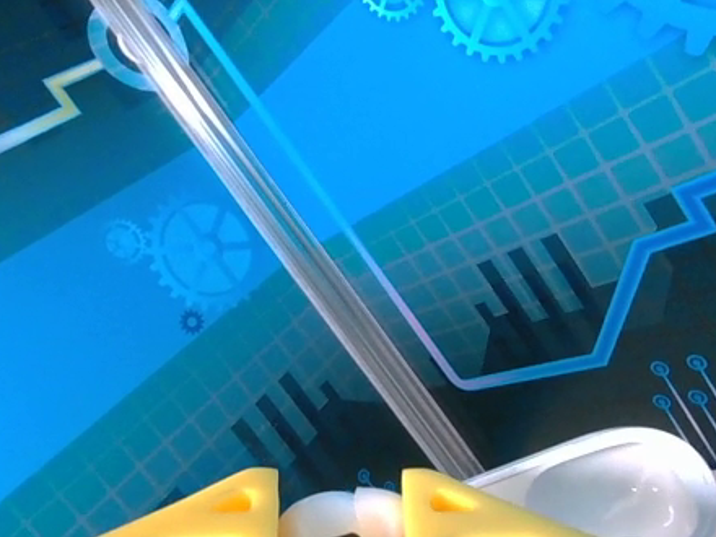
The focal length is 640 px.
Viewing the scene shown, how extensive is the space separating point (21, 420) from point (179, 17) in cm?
49.9

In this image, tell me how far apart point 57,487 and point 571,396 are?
55.6cm

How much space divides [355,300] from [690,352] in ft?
1.326

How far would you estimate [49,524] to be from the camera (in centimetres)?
60.3

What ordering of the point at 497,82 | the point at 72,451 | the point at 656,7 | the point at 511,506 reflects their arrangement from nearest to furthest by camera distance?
1. the point at 511,506
2. the point at 656,7
3. the point at 497,82
4. the point at 72,451

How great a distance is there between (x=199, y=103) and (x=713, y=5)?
1.872 feet

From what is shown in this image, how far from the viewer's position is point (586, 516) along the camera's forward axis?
10.4cm

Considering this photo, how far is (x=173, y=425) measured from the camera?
2.303 feet

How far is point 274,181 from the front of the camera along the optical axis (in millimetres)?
835

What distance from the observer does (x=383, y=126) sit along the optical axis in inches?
26.98

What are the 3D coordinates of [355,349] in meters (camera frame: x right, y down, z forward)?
(-0.004, 0.109, 0.863)

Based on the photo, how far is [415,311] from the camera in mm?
812

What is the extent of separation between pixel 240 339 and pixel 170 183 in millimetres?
211

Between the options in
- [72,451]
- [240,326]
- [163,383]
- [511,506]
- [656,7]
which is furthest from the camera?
[240,326]

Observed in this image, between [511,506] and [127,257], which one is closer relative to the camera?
[511,506]

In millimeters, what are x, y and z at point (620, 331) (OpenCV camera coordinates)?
(262, 63, 645)

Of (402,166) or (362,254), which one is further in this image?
(362,254)

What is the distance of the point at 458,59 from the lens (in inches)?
23.36

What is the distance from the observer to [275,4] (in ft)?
2.225

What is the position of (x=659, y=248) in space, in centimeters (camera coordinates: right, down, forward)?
(26.8, -1.8, 57.5)

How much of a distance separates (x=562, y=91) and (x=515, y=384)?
14.40 inches

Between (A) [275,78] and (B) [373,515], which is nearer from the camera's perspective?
(B) [373,515]

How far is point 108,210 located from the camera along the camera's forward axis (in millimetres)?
723
